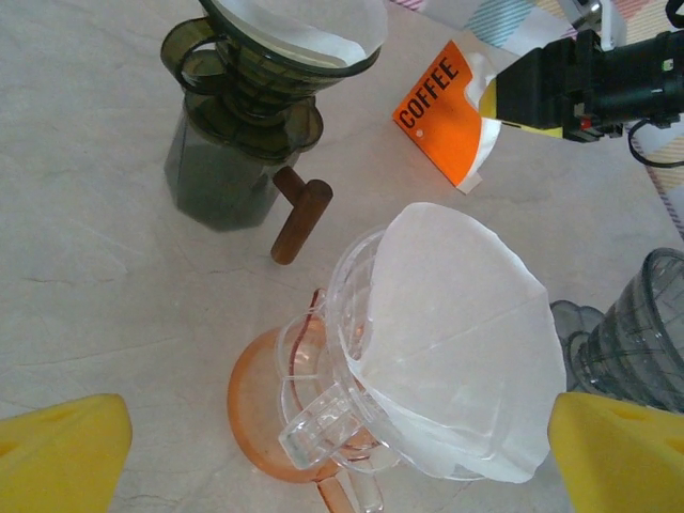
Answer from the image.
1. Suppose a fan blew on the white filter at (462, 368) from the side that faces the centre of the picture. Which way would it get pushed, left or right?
right
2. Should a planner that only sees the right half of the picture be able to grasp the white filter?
yes
